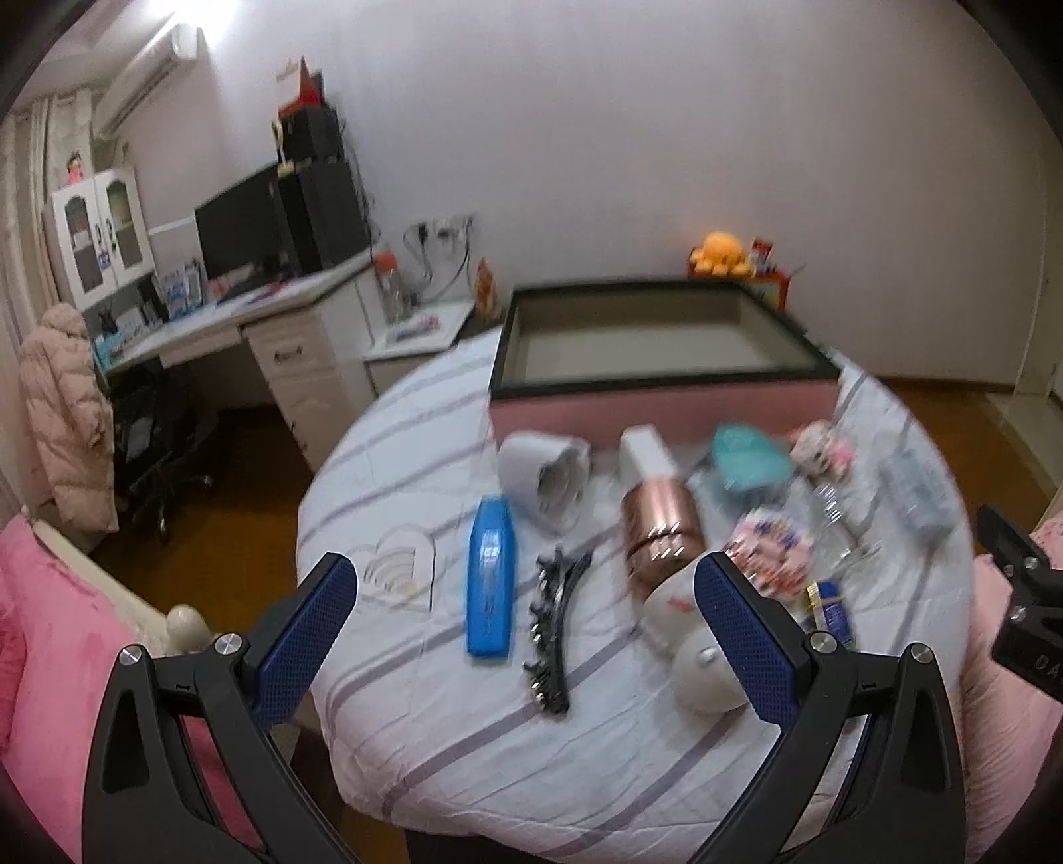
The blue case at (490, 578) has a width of 2.6cm.
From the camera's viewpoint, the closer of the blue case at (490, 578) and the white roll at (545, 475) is the blue case.
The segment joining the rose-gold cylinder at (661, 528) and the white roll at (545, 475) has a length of 8.1cm.
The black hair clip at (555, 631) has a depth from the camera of 18.5cm.
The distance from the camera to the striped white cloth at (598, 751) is 13.8cm.
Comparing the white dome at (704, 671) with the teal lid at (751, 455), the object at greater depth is the teal lid.
